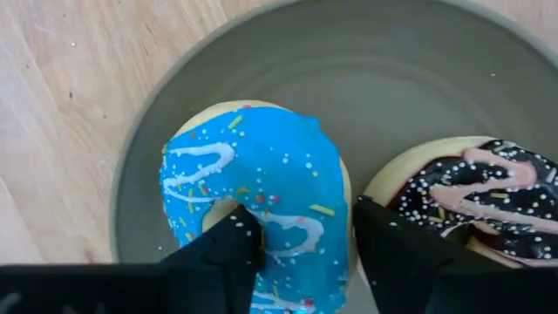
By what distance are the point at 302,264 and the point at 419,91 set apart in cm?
9.1

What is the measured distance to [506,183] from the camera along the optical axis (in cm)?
9.0

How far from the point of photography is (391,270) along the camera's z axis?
0.076 meters

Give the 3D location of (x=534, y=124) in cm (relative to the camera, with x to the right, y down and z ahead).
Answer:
(11.2, -1.5, 12.3)

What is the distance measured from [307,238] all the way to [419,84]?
3.41 inches

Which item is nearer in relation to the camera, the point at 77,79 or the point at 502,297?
the point at 502,297

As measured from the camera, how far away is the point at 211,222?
0.097m

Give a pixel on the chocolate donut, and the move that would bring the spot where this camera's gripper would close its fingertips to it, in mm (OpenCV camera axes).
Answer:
(472, 196), offset (53, -6, -17)

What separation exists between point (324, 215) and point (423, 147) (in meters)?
0.050

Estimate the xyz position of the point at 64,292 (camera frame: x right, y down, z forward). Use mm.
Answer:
(-28, 17, 36)

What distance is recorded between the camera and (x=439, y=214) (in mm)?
95

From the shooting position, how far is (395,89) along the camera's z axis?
0.125 m

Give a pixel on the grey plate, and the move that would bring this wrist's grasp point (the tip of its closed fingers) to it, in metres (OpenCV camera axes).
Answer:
(418, 60), offset (0.050, -0.061, 0.014)

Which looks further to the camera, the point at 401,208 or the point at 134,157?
the point at 134,157

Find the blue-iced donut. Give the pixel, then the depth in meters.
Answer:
(261,205), 0.087 meters

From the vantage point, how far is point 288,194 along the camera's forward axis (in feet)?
0.280

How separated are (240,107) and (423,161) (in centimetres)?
6.7

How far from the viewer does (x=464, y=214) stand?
94 mm

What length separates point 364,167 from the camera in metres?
0.132

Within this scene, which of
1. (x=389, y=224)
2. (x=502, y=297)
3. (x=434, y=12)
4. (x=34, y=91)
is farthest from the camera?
(x=34, y=91)
